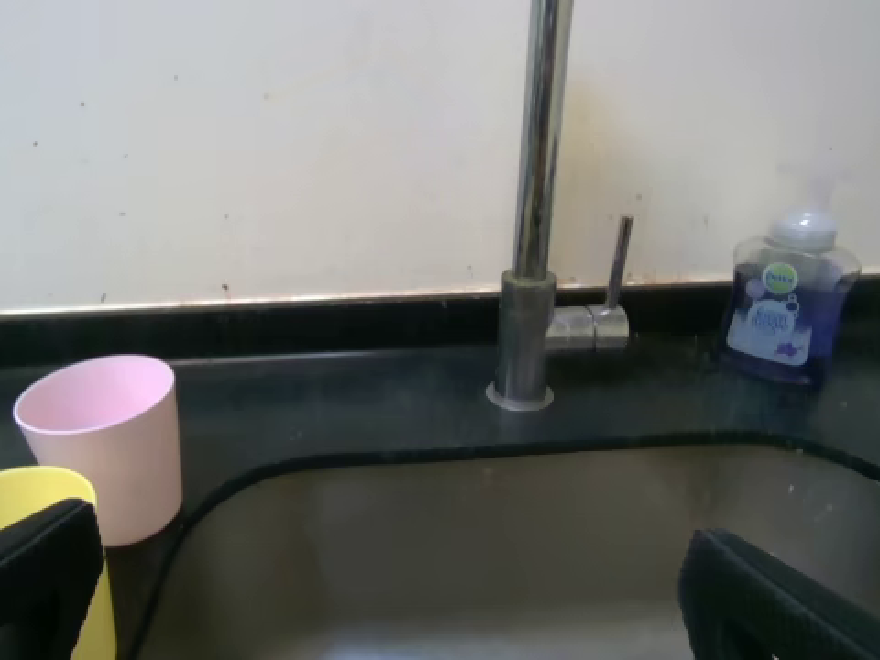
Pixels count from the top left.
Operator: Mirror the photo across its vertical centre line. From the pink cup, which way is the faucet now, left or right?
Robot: left
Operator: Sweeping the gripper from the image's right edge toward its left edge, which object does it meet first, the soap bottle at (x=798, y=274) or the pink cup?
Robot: the soap bottle
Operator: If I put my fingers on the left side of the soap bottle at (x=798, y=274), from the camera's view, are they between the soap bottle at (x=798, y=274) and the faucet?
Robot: yes
